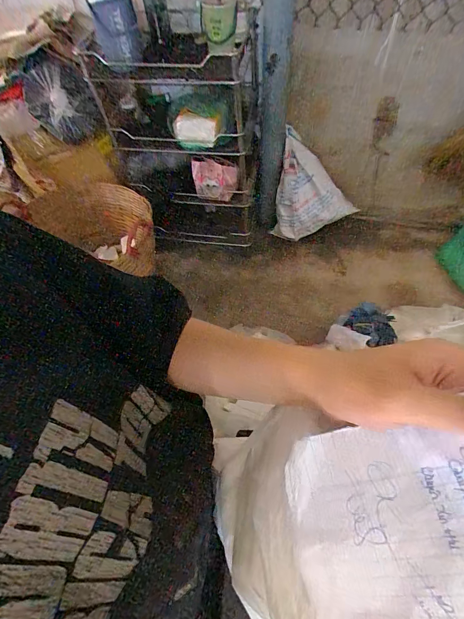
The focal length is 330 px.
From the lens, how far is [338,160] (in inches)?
70.84

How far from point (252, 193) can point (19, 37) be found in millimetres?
1052

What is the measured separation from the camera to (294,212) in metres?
1.847

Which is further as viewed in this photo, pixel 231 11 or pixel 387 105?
pixel 387 105

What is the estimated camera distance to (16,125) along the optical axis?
1360mm

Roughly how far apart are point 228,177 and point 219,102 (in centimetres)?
30.0

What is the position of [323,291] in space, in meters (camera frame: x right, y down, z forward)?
(0.536, -0.107, 1.953)

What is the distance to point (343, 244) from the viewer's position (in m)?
1.927

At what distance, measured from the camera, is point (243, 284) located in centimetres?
203.8

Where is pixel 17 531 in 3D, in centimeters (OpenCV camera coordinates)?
(-12.5, 12.9, 19.4)

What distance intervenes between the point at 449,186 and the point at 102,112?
5.456 feet

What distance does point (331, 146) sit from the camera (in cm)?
173.0

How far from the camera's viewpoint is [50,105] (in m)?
1.256

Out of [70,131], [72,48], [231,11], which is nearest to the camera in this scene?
[231,11]

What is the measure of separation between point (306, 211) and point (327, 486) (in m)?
1.768

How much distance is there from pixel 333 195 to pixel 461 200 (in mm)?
653

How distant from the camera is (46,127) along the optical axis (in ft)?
4.416

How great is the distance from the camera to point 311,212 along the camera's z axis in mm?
1833

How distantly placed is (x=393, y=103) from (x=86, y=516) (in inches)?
65.18

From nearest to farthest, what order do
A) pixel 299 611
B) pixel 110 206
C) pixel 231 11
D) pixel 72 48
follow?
pixel 299 611
pixel 231 11
pixel 72 48
pixel 110 206

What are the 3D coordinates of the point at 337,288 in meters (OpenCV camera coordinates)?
(0.627, -0.124, 1.974)

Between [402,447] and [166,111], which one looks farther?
[166,111]

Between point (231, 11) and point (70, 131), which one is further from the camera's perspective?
point (70, 131)
